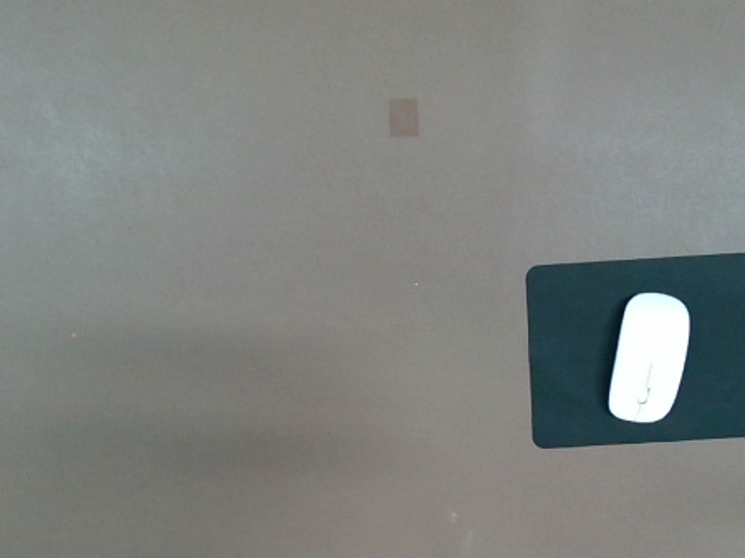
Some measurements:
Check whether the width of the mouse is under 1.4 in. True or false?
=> False
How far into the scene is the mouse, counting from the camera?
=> 21.1 in
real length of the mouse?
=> 4.4 in
